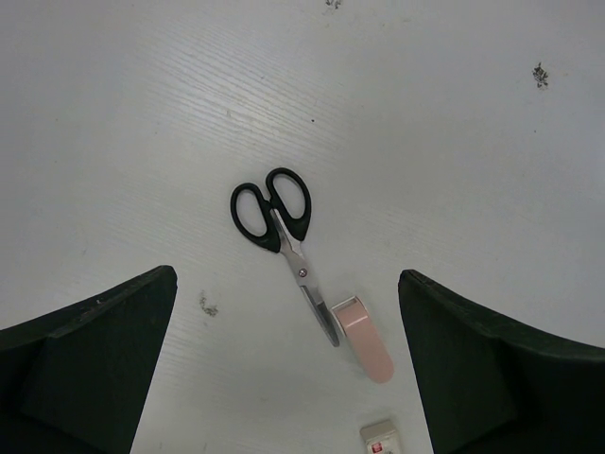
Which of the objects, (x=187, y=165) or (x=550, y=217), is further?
(x=550, y=217)

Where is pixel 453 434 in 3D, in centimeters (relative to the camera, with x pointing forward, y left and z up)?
(9.8, -4.1, -5.4)

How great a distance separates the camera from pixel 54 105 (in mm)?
278

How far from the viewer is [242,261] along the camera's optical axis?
30.2cm

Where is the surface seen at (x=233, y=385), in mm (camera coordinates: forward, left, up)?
(306, 54, -127)

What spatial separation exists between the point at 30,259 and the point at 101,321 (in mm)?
241

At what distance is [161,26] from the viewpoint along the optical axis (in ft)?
0.938

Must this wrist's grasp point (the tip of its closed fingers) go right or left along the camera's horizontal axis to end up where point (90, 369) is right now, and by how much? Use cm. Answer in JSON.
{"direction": "left", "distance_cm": 4.6}

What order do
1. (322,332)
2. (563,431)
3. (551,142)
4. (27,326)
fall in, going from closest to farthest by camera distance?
(563,431)
(27,326)
(322,332)
(551,142)

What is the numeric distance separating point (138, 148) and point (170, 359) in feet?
0.559

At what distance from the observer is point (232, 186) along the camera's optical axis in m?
0.298

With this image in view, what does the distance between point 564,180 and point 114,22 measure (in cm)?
40.8

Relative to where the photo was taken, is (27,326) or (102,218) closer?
(27,326)

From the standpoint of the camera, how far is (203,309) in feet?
0.984

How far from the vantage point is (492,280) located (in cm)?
33.3

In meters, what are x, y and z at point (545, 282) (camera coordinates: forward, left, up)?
(0.340, -0.230, -0.046)

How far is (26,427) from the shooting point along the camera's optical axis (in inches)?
2.77

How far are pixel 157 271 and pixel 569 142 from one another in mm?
376

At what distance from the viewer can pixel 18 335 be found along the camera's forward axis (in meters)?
0.079

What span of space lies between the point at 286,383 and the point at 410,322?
209mm

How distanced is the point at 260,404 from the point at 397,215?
198 millimetres

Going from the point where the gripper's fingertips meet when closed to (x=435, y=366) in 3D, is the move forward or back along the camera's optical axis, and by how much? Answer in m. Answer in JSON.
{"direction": "back", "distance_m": 0.039}

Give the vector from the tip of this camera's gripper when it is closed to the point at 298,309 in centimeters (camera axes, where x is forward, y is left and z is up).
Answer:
(16.1, -0.5, -4.8)

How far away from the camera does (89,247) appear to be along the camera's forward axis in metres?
0.286

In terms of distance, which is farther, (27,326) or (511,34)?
(511,34)

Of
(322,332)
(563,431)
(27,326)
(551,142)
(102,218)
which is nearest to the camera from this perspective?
(563,431)

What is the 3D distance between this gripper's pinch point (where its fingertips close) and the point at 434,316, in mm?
61
